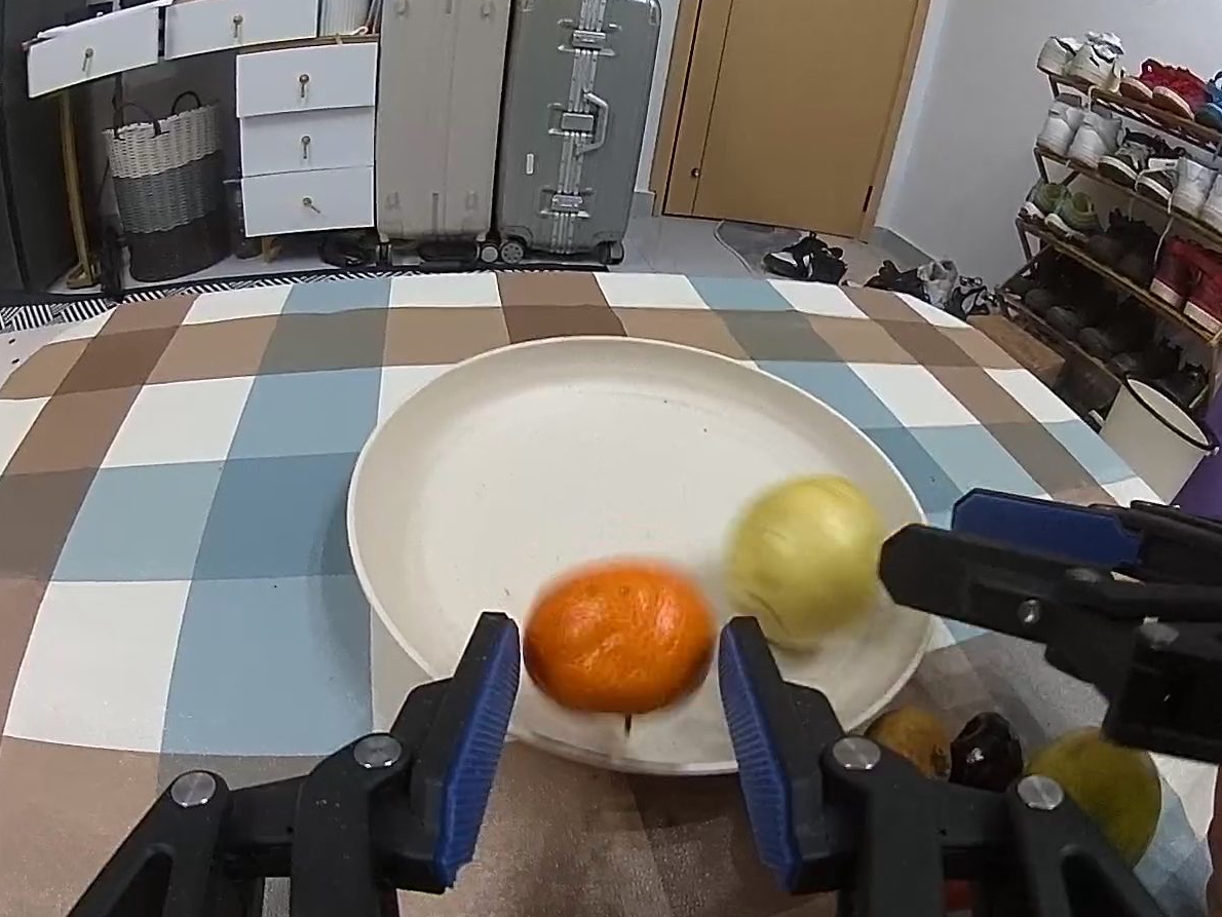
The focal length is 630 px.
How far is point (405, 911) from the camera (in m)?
0.13
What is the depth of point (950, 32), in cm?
184.5
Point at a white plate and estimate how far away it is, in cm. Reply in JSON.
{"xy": [536, 461], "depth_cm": 27.1}
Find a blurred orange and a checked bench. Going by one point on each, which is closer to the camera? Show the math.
Blurred orange: at (620, 636), depth ~ 12.3 cm
Checked bench: at (125, 492), depth ~ 22.6 cm
Depths: 12.3 < 22.6
Closer: blurred orange
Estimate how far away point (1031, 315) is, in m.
1.55
